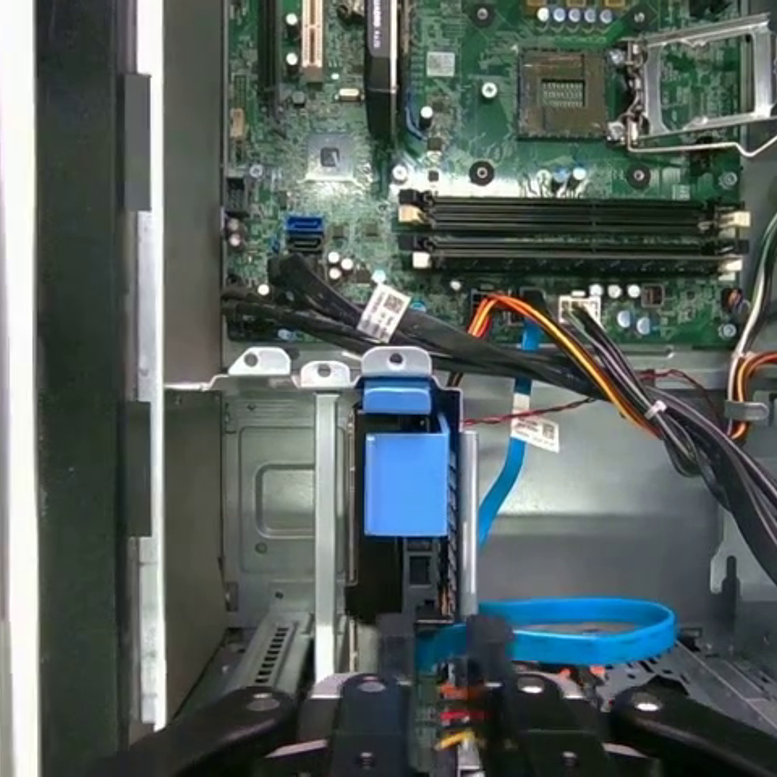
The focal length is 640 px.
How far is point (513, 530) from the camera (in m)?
0.325
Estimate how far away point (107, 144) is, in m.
0.143
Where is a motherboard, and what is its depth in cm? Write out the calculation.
Position in the image: (421, 146)
Edges: (225, 174), (738, 174)
Size in pixels = 738 - 225 = 513 px
Physical size ≈ 24.3 cm
Depth = focal length × physical size / size in pixels = 640 × 24.3 / 513 = 30.3 cm
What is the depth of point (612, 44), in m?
0.302
